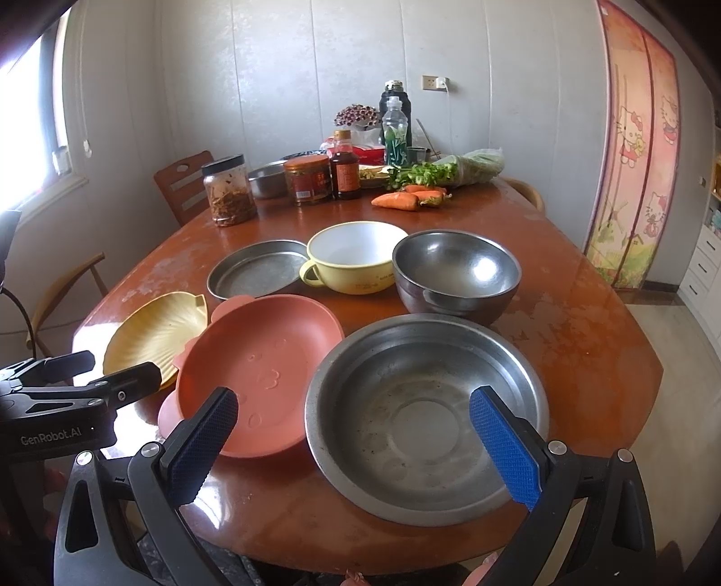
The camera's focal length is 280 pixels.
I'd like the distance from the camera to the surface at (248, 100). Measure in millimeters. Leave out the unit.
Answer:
984
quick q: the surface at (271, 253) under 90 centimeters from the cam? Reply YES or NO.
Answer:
YES.
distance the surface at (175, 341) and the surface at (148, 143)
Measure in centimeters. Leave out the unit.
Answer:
138.8
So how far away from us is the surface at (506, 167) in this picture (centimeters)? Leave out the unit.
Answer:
108.6
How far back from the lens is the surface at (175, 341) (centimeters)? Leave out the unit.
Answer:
25.6
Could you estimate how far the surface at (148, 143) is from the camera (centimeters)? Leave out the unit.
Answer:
92.6
